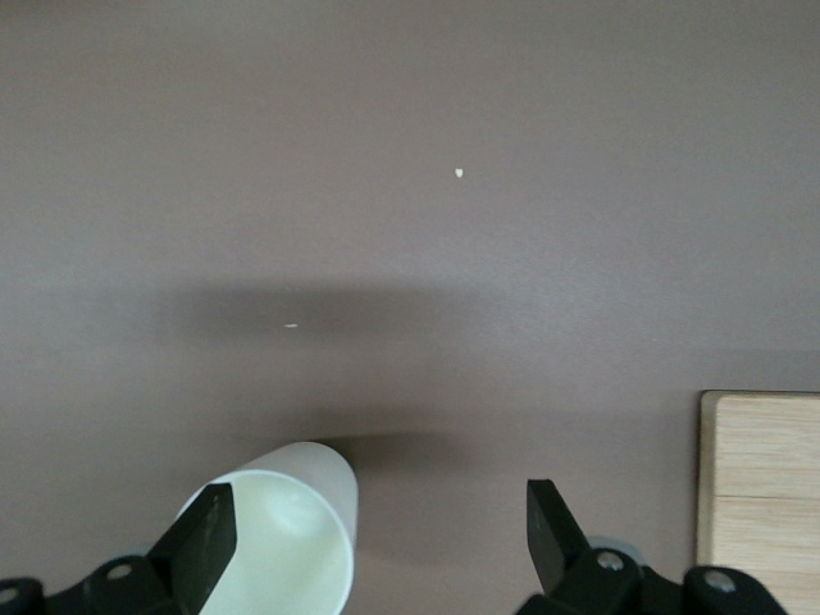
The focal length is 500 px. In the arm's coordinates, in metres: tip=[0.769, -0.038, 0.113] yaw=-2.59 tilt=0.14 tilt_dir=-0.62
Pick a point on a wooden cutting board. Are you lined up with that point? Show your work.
Wooden cutting board: pixel (759, 496)
Going straight down, the gripper lands at: (403, 419)
Gap right in the picture: about 0.184 m
Gap up in the picture: about -0.037 m
Picture right, in the arm's axes = (cos(yaw), sin(yaw)) = (cos(-2.59), sin(-2.59)) = (-0.852, -0.524)
Picture up, in the arm's axes = (-sin(yaw), cos(yaw)) = (0.524, -0.852)
Move = gap right * picture right + gap up * picture up = 0.184 * (-0.852, -0.524) + (-0.037) * (0.524, -0.852) = (-0.176, -0.065) m
Goal = tip + move = (0.769, -0.038) + (-0.176, -0.065) = (0.593, -0.103) m
Length of the move = sqrt((-0.176)^2 + (-0.065)^2) = 0.188 m
Lined up (within 0.02 m)? 0.188 >= 0.02, so no
